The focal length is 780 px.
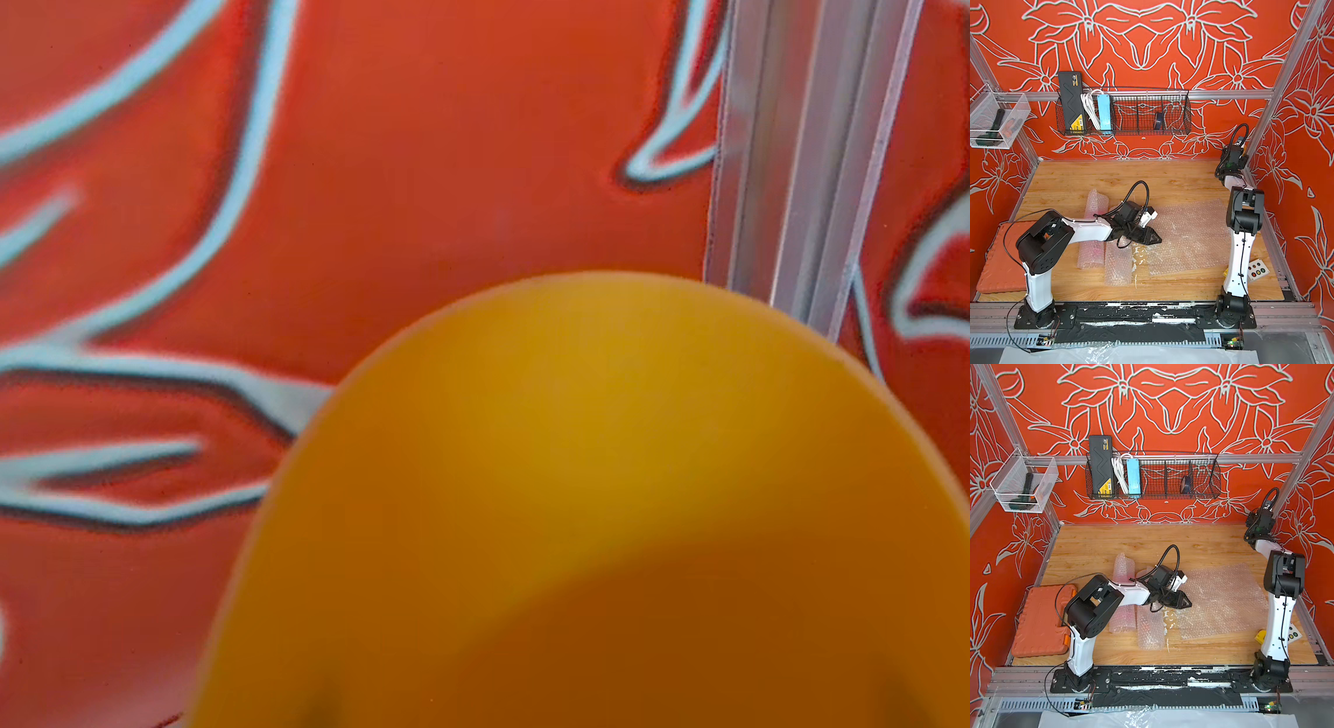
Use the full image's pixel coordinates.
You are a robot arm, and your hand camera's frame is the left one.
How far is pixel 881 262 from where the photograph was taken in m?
0.212

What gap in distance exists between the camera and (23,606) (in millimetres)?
226

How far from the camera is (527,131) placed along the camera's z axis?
0.646 feet

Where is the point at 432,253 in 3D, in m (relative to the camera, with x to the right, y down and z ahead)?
(-0.012, -0.028, 0.209)

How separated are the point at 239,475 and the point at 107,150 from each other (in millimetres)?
93

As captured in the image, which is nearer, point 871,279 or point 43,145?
point 43,145

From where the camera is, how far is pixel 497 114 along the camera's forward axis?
0.191 metres

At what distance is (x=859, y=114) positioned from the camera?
0.629 ft

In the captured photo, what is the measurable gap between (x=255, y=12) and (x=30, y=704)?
0.189 meters

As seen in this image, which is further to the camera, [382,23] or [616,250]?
[616,250]

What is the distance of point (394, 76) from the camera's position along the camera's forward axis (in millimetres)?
175

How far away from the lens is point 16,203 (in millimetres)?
165

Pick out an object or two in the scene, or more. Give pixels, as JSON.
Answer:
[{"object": "goblet", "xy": [614, 639]}]

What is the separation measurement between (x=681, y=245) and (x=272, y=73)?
0.134 metres

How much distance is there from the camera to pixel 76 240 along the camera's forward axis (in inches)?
6.85

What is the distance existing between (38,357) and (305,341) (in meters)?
0.054

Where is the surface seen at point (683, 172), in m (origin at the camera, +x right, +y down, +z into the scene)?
(0.061, -0.054, 0.226)
